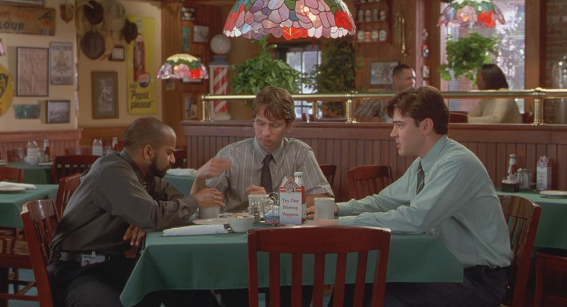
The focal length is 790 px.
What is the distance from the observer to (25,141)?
388 inches

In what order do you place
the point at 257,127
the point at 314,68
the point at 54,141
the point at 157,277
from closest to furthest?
the point at 157,277
the point at 257,127
the point at 54,141
the point at 314,68

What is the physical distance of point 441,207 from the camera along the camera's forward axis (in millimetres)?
2957

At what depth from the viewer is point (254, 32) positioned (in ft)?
12.0

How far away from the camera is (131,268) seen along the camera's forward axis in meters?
3.38

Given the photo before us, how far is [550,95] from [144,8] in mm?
8060

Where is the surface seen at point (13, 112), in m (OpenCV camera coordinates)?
(-3.34, -0.51, 9.74)

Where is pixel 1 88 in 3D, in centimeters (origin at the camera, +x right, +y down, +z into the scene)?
(-343, -79, 959)

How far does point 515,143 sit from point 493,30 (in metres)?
6.07

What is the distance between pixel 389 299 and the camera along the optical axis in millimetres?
2957

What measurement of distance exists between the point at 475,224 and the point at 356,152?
2.93 metres

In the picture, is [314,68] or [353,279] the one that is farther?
[314,68]

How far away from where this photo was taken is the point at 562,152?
5.04 m

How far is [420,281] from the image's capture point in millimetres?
2867

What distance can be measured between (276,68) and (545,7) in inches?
215

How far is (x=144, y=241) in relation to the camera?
3.01 metres

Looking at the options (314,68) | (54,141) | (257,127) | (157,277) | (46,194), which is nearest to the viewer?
(157,277)

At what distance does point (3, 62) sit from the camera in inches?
378

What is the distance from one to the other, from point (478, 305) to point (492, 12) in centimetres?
492

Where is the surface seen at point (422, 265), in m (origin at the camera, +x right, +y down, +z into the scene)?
(0.51, 0.41, 2.87)

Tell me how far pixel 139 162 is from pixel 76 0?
7890 millimetres

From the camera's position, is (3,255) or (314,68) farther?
(314,68)

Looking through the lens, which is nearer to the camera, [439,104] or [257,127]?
[439,104]
